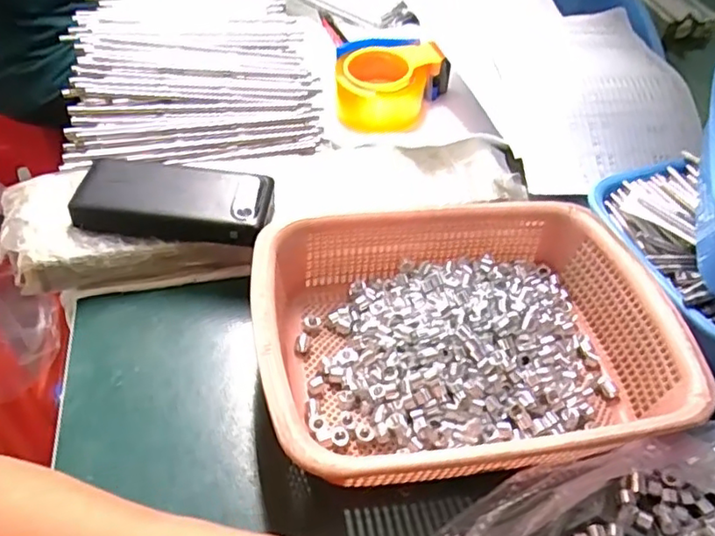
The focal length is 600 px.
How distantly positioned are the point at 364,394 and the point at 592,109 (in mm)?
415

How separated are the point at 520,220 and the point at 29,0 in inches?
32.48

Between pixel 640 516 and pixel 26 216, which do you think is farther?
pixel 26 216

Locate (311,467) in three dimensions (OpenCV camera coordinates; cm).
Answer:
(-2.5, 11.0, 33.3)

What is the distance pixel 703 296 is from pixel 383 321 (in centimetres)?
23.5

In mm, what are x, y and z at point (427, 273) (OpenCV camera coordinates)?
(58, 5, 502)

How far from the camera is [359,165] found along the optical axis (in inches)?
23.44

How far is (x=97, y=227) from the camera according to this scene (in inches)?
18.78

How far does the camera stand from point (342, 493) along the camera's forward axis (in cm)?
39.0

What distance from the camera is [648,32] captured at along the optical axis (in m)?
0.776

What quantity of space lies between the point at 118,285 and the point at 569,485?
14.62 inches

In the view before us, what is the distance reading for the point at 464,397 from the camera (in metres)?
0.418

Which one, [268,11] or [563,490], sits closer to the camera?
[563,490]

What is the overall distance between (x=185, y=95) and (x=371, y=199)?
0.209 meters

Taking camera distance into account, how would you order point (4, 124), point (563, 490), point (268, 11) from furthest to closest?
point (4, 124) > point (268, 11) > point (563, 490)

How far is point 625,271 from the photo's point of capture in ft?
1.564

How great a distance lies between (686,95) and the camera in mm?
681

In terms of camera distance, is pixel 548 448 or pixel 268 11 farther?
pixel 268 11

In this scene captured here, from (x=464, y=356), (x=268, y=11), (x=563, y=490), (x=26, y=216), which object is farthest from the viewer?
(x=268, y=11)

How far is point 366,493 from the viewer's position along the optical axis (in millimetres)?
392

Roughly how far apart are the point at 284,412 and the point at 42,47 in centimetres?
86.5

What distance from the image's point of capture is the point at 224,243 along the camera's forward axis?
0.492 metres

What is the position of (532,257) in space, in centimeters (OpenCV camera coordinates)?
(15.4, -1.0, 53.2)
